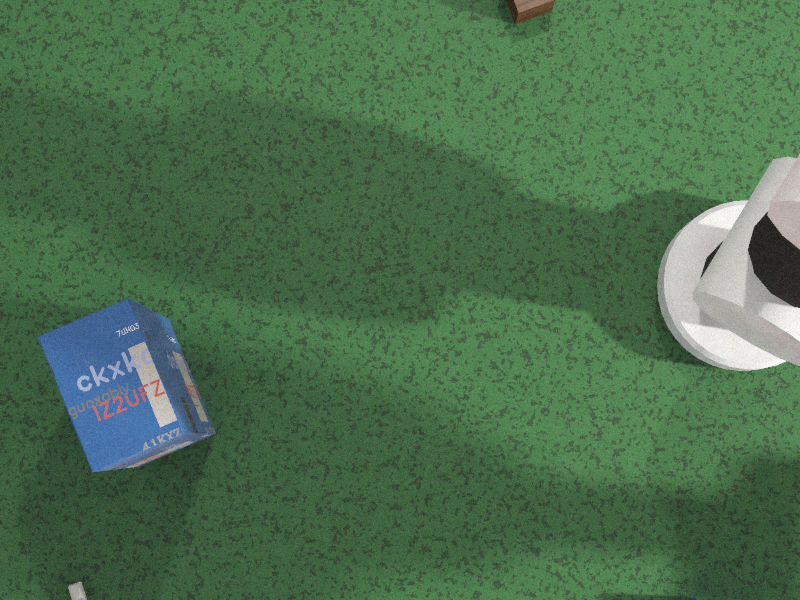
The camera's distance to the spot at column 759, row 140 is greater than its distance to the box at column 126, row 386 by 191 mm.
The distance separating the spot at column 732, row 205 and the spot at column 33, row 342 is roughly 550 mm.
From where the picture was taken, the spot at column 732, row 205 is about 1074 mm away.
